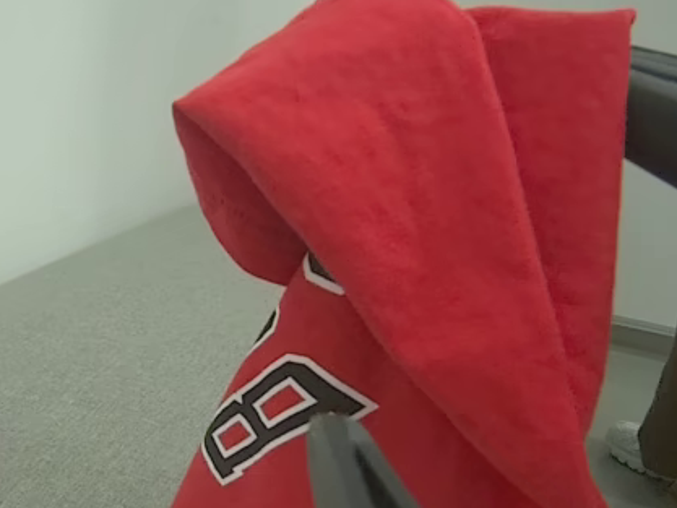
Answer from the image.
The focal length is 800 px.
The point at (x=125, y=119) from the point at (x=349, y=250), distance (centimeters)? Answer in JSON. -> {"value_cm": 81.7}
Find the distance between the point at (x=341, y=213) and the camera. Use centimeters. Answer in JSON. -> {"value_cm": 22.0}
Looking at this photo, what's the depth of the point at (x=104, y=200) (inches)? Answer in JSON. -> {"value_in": 38.0}
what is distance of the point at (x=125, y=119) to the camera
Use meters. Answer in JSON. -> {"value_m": 0.977}
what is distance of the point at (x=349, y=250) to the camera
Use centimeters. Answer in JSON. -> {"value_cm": 21.9}
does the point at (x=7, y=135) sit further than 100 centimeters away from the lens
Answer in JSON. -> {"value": false}
